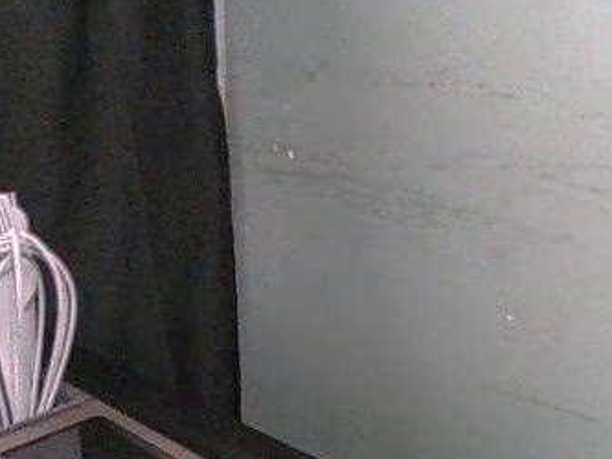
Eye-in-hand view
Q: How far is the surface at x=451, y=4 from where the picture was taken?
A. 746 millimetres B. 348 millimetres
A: A
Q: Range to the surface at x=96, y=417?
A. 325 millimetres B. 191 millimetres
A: A
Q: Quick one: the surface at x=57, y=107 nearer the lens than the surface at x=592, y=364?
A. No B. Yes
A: A
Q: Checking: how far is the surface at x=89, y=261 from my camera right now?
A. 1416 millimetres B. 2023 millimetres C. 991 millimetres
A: C
